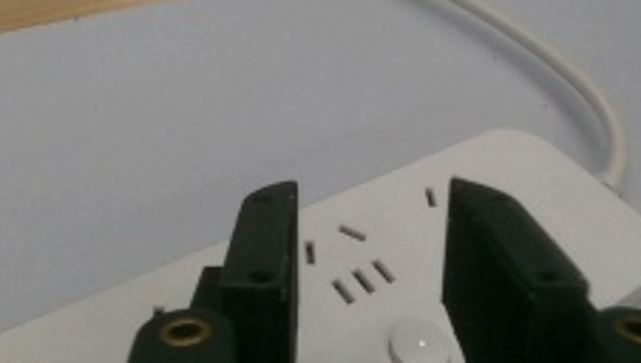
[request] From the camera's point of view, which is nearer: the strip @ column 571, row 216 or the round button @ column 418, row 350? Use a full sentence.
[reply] Between the strip @ column 571, row 216 and the round button @ column 418, row 350, the one that comes first in depth is the round button.
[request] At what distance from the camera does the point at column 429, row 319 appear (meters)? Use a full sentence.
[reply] The distance from the camera to the point at column 429, row 319 is 0.149 meters.
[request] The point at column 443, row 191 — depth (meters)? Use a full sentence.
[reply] The point at column 443, row 191 has a depth from the camera of 0.181 meters.
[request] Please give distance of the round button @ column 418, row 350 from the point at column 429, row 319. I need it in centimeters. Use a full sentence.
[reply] Measured in 3D, the distance from the round button @ column 418, row 350 to the point at column 429, row 319 is 1.1 centimeters.
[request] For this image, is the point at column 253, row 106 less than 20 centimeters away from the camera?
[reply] no
